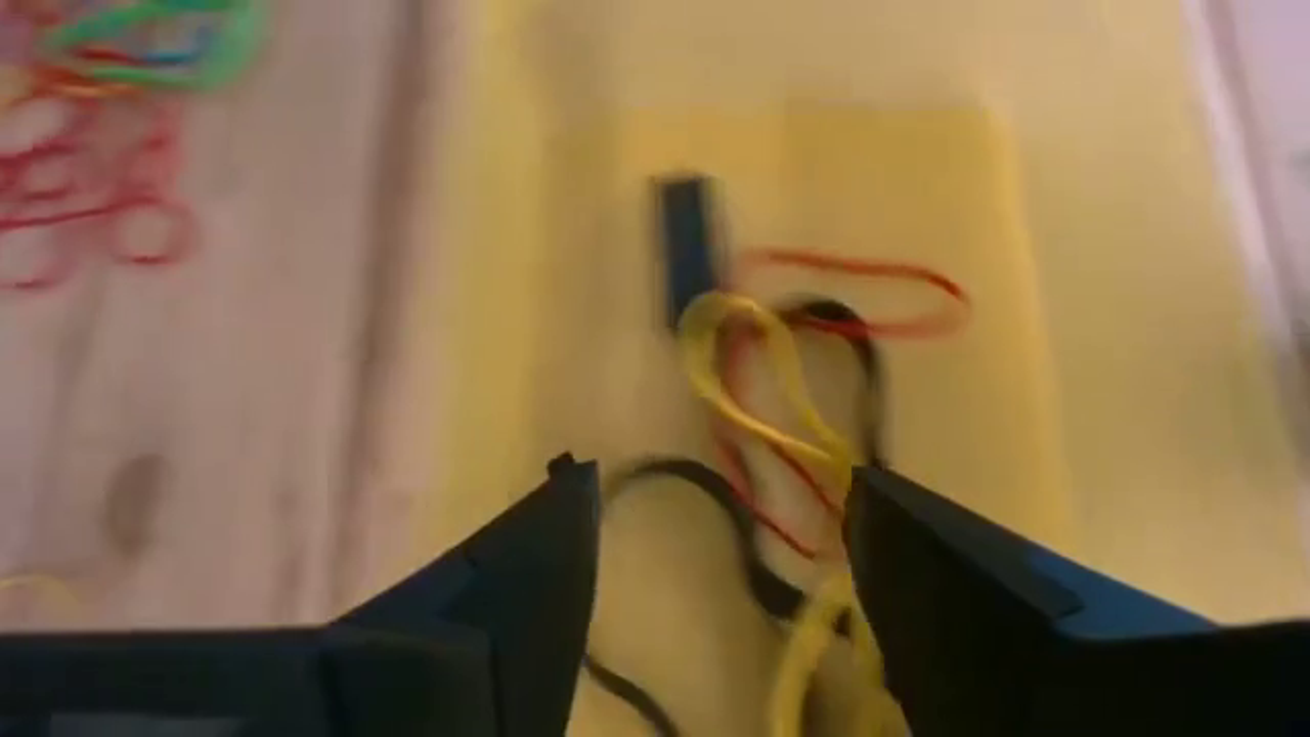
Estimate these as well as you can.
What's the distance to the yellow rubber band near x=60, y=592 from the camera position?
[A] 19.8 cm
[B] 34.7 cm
[A]
